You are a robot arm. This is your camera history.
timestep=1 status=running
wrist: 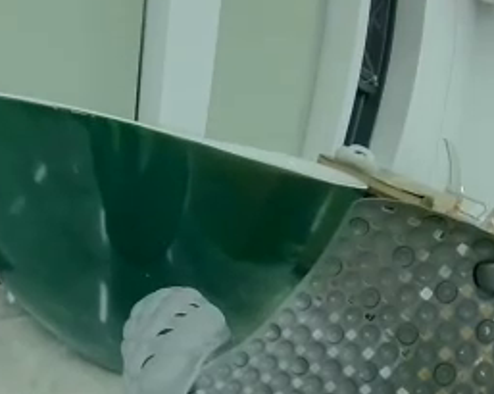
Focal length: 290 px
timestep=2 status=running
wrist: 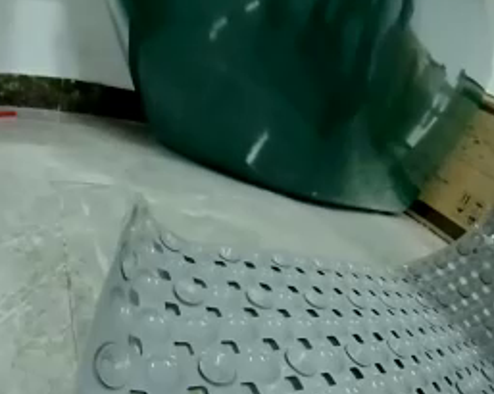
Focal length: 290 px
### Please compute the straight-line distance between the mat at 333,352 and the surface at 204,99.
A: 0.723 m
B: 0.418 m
B: 0.418 m

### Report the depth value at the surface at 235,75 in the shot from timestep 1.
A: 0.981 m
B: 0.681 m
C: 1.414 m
C: 1.414 m

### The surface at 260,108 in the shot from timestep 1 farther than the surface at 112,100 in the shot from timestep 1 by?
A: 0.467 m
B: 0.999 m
A: 0.467 m

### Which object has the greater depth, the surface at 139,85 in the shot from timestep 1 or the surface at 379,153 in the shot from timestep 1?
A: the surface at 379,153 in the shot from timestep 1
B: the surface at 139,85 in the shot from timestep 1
A: the surface at 379,153 in the shot from timestep 1

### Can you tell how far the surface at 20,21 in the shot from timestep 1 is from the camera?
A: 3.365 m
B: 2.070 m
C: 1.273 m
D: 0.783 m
D: 0.783 m

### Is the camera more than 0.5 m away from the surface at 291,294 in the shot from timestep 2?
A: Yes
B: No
B: No

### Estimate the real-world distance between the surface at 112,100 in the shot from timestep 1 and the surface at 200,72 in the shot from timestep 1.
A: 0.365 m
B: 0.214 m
A: 0.365 m

